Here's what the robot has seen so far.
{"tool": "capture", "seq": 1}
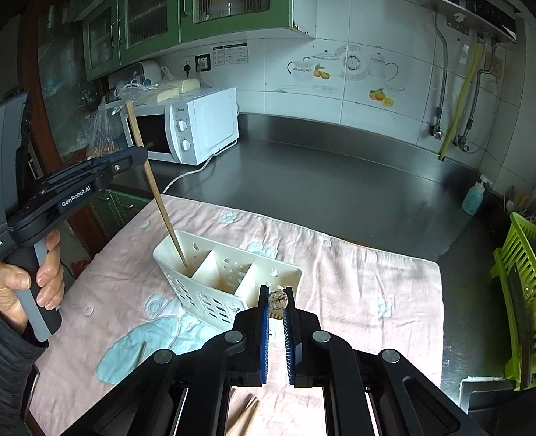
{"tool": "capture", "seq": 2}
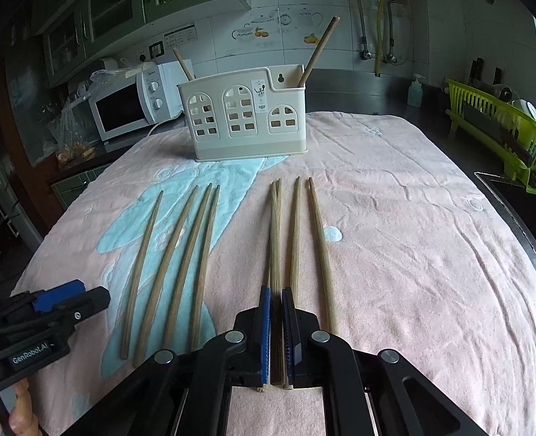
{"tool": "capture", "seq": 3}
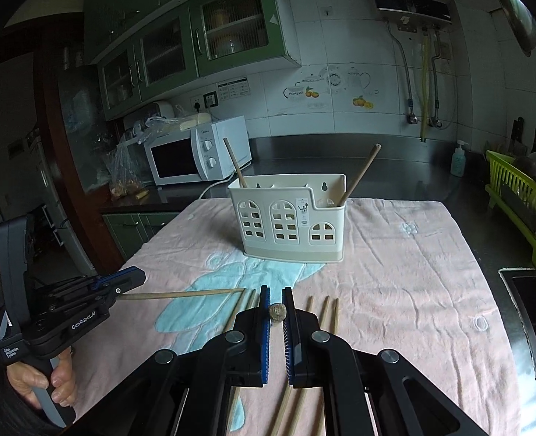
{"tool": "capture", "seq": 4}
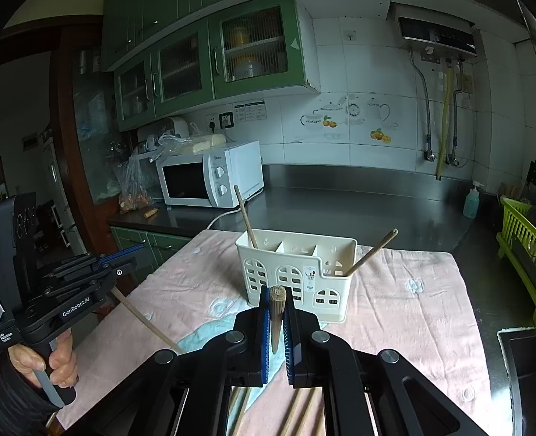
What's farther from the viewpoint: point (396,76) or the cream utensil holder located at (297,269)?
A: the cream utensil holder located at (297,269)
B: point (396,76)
B

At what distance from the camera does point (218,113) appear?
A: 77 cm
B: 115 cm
B

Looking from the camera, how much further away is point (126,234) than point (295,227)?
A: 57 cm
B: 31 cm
B

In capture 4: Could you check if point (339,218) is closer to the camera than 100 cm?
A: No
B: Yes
B

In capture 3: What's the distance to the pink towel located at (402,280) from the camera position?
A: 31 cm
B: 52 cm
A

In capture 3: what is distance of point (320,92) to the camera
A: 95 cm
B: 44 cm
A

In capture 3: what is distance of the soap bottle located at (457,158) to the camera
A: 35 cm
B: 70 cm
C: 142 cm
B

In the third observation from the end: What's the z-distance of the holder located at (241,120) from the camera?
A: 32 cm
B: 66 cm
A

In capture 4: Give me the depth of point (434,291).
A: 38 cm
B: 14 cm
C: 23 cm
A

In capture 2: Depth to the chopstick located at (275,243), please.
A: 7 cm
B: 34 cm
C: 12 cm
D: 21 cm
D

